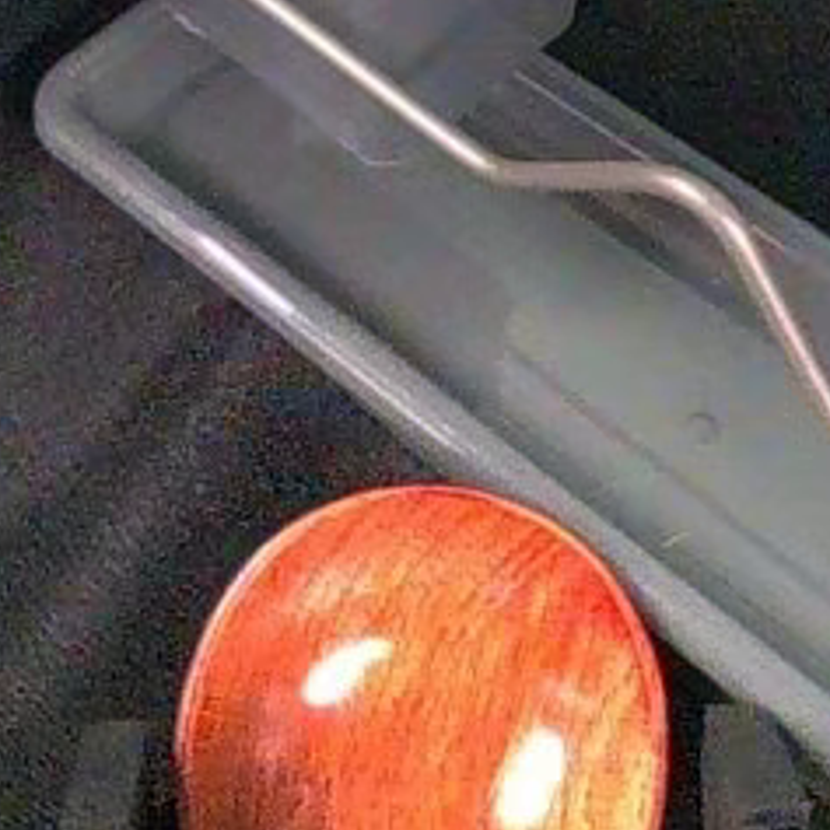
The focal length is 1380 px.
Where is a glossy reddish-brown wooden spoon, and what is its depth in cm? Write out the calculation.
Position in the image: (418, 747)
Edges: (179, 792), (663, 742)
Size in the image = √((663 - 179)² + (792 - 742)²) = 487 px
Real size ≈ 6.0 cm
Depth = focal length · real size / size in the image = 1380 · 6.0 / 487 = 17.0 cm
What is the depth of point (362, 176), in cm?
22.8
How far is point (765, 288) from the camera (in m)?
0.12
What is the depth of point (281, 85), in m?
0.19
